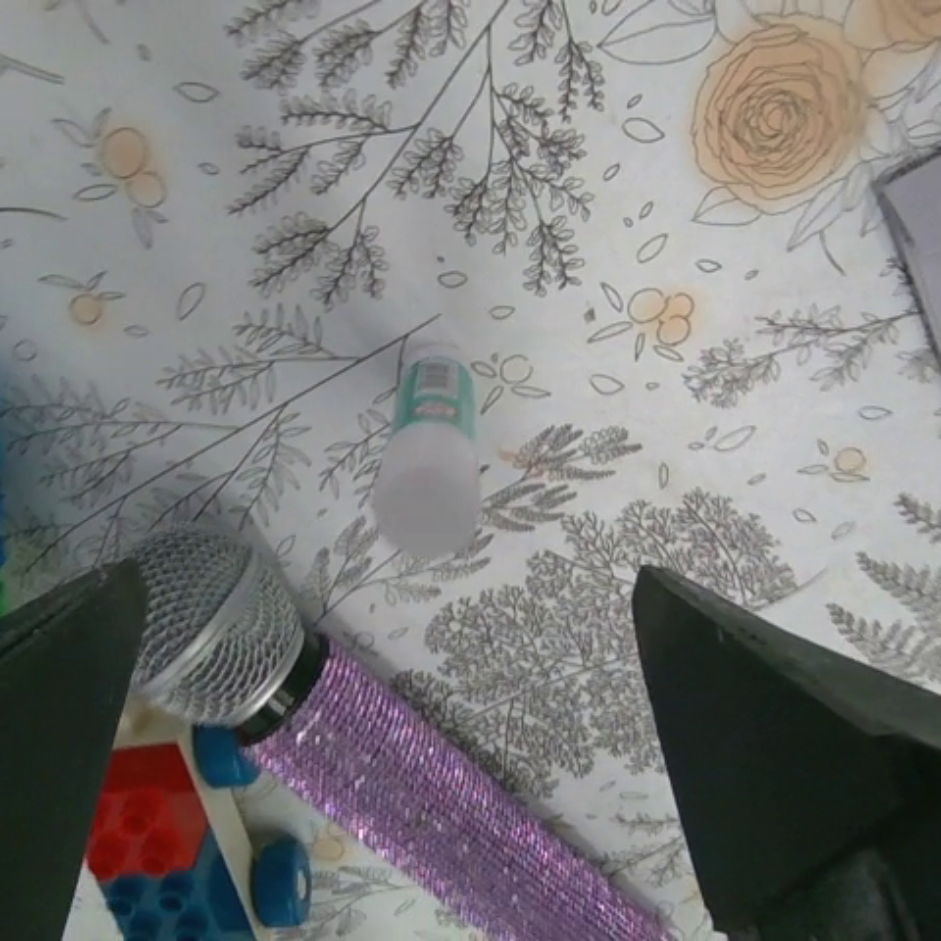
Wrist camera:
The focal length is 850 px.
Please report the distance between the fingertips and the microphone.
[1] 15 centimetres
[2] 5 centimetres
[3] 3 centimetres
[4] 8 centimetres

4

